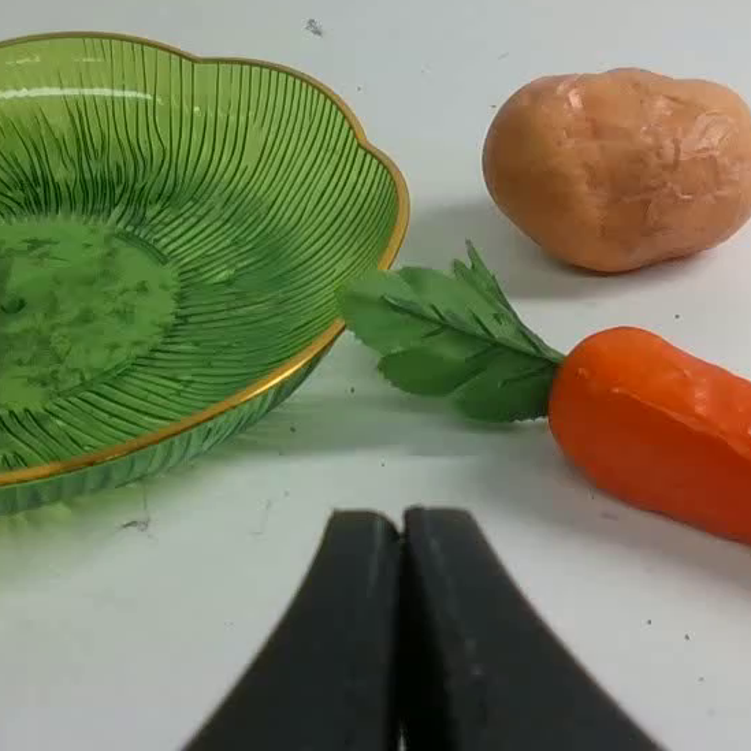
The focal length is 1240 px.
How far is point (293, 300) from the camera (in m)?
0.400
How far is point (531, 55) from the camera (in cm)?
59.1
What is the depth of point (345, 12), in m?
0.634
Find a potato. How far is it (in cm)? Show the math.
Position in the image: (623, 160)
Edges: (614, 70), (634, 269)
Apparent size = sqrt((634 - 614)^2 + (269 - 70)^2) = 200 px
Real size: about 6.6 cm
Depth = focal length * real size / apparent size = 1240 * 6.6 / 200 = 40.9 cm
